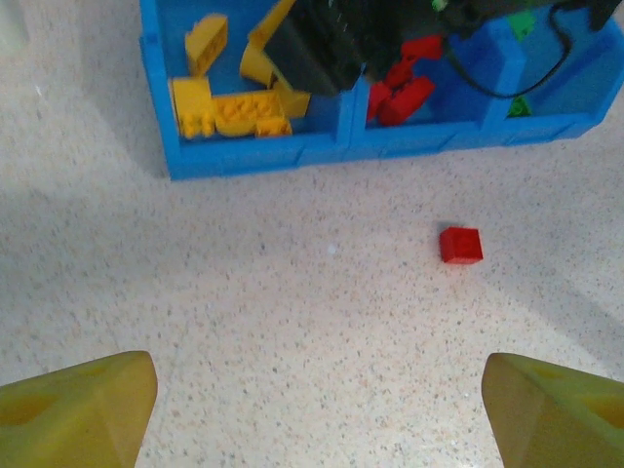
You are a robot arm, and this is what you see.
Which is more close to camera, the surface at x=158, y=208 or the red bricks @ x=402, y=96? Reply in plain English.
That would be the surface at x=158, y=208.
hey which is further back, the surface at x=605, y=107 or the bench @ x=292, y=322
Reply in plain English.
The surface at x=605, y=107 is further.
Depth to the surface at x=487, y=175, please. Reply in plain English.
Close to 426 millimeters.
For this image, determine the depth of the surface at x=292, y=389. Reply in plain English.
303 millimeters.
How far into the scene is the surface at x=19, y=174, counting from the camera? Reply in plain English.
It's about 316 millimeters away.
